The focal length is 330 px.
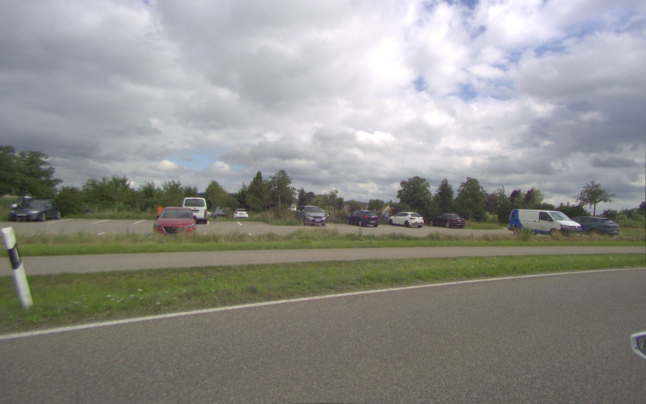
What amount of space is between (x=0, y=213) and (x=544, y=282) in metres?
29.8

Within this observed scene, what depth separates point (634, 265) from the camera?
8913mm

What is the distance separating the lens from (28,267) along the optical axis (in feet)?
22.6

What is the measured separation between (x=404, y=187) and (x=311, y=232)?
964 inches

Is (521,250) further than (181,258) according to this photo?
Yes

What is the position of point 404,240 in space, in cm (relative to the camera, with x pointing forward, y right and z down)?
(1456, 350, 151)

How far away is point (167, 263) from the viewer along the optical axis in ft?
26.0

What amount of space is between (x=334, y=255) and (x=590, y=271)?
6410 mm

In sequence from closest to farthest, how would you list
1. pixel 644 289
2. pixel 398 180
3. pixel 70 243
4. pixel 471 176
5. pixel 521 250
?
pixel 644 289, pixel 70 243, pixel 521 250, pixel 471 176, pixel 398 180

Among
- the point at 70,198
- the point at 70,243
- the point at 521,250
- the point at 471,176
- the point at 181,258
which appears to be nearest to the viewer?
the point at 181,258

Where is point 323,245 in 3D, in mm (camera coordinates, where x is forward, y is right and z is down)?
(12278, -82, 1481)

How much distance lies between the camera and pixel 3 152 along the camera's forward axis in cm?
2315

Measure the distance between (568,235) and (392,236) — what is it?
535 inches

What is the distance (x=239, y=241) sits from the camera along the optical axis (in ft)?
39.5

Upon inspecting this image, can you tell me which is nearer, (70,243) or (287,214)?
(70,243)

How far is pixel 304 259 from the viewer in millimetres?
8990

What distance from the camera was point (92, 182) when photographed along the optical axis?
176 feet

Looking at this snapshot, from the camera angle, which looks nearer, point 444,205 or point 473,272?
point 473,272

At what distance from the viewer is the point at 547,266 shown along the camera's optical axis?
8.16 meters

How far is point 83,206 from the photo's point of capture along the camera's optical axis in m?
26.9

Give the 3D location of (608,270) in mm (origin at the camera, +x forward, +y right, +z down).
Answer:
(8002, 6846, 1528)

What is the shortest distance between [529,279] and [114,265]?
351 inches

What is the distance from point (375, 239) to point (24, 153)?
1241 inches
